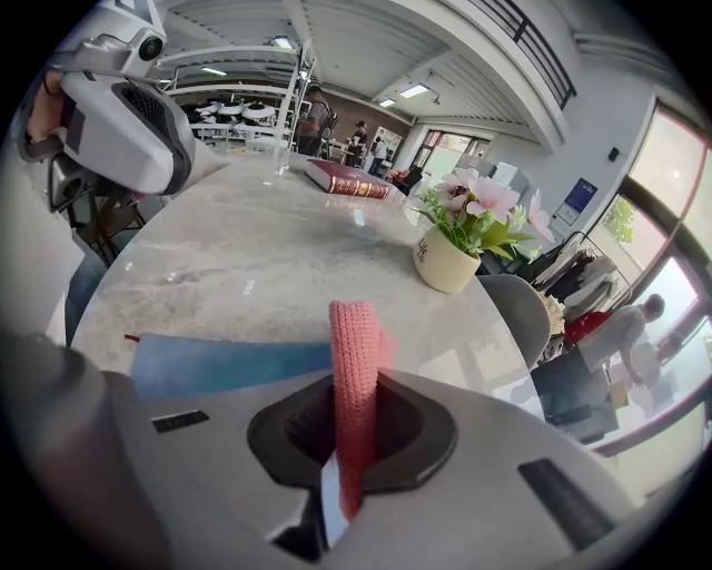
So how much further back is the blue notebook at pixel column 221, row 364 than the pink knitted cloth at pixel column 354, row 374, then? Around 2.3cm, I think.
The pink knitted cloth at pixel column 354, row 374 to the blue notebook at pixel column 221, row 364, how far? Approximately 10.3cm.
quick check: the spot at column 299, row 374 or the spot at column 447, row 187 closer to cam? The spot at column 299, row 374 is in front.
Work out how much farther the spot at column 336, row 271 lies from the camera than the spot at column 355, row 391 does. 14.9cm farther.
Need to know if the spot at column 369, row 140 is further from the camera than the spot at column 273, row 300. yes
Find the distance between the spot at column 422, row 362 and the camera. It's about 17.1cm away.
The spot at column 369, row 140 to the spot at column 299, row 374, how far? They're about 677.6cm apart.
